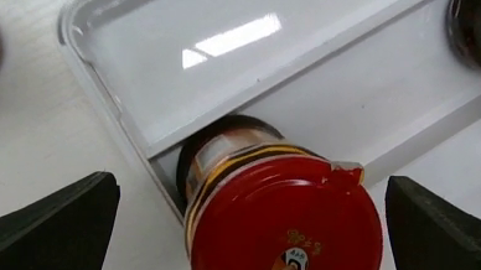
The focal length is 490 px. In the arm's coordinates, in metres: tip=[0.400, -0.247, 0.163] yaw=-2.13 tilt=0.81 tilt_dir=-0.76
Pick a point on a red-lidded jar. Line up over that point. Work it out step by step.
Red-lidded jar: pixel (286, 249)
Where the gripper would land: (246, 183)
Gap right in the image ≈ 0.012 m
Gap up in the image ≈ -0.022 m
Image right, in the arm's axes = (cos(yaw), sin(yaw)) = (cos(-2.13), sin(-2.13)) = (-0.531, -0.848)
Image up, in the arm's axes = (-sin(yaw), cos(yaw)) = (0.848, -0.531)
Move = gap right * image right + gap up * image up = 0.012 * (-0.531, -0.848) + (-0.022) * (0.848, -0.531) = (-0.025, 0.002) m
Target = tip + move = (0.400, -0.247) + (-0.025, 0.002) = (0.375, -0.245) m
Length of the move = sqrt((-0.025)^2 + 0.002^2) = 0.025 m
Lined up to begin with (within 0.02 m)? 0.025 >= 0.02, so no
